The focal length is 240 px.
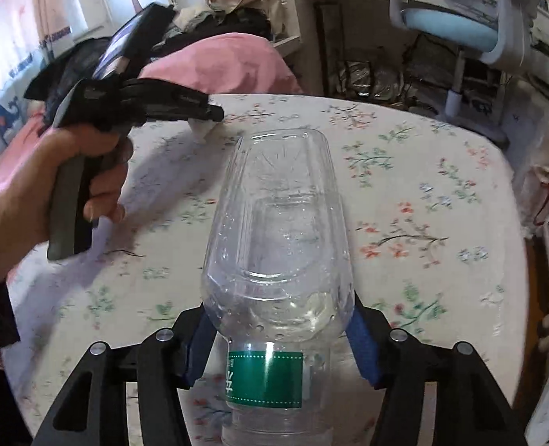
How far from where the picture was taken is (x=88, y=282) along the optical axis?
160mm

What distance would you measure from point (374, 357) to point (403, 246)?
0.087m

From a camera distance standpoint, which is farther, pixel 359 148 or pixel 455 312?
pixel 359 148

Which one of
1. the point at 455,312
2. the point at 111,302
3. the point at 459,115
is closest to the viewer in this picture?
the point at 455,312

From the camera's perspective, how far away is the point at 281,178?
0.395 feet

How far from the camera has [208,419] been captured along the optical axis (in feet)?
0.302

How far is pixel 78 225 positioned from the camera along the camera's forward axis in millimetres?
140

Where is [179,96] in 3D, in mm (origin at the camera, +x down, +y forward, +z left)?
(-91, 146, 68)

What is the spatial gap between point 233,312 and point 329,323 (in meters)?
0.036

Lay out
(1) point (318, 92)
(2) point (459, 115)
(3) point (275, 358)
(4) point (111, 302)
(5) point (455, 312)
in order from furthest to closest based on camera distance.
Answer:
(1) point (318, 92), (2) point (459, 115), (4) point (111, 302), (5) point (455, 312), (3) point (275, 358)

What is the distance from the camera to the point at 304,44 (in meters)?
0.819

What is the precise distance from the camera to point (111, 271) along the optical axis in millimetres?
163

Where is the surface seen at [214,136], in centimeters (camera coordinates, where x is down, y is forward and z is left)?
(-9.5, 25.0, 6.7)

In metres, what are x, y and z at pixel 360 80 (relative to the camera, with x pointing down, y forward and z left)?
(-0.731, 1.028, -0.435)

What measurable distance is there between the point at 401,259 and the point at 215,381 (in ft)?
0.416

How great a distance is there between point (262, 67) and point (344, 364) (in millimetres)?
613

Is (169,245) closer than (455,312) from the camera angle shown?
No

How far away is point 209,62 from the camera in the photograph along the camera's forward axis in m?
0.439

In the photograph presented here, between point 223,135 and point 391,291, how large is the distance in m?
0.223

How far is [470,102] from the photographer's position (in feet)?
2.458

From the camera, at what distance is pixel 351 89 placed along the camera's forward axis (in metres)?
1.085

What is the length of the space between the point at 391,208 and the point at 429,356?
109 mm

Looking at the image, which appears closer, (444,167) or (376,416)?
(376,416)
